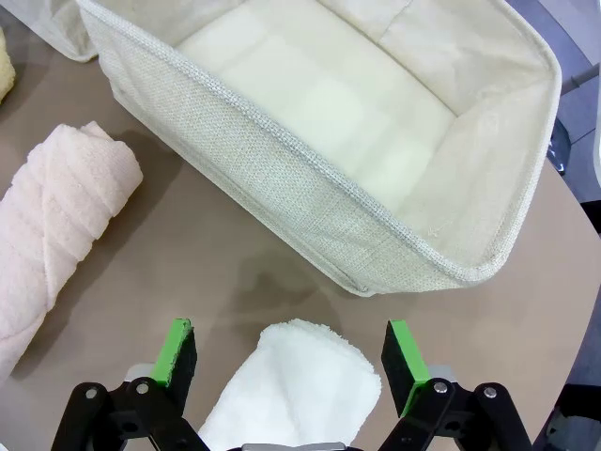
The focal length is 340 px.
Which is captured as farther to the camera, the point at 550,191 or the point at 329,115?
the point at 550,191

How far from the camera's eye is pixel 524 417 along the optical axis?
0.920ft

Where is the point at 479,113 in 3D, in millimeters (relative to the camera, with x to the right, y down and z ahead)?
(156, -104, 259)

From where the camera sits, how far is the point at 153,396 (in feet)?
0.265

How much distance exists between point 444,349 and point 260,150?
23.0 cm

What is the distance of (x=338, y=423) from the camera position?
6.57 inches

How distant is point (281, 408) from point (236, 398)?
0.028 meters

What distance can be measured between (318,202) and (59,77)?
0.865 ft

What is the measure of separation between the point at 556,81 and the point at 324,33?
0.206 meters

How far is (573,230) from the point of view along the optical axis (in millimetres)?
320

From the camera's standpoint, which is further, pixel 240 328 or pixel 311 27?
pixel 311 27

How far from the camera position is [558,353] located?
29.8 cm

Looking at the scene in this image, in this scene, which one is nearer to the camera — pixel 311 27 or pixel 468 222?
pixel 468 222

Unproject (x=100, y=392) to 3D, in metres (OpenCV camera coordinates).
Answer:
(-0.057, 0.045, 0.078)

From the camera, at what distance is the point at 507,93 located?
0.238 meters

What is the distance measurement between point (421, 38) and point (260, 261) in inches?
9.36

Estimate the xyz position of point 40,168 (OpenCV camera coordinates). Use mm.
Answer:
(-154, -38, 159)

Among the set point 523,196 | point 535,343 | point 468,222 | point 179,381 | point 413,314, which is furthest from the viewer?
point 535,343

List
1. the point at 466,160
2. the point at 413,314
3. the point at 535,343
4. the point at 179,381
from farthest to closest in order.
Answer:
the point at 535,343, the point at 413,314, the point at 466,160, the point at 179,381

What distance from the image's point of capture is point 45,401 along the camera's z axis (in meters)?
0.196

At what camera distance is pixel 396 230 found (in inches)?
5.45

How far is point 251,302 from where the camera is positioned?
240 mm
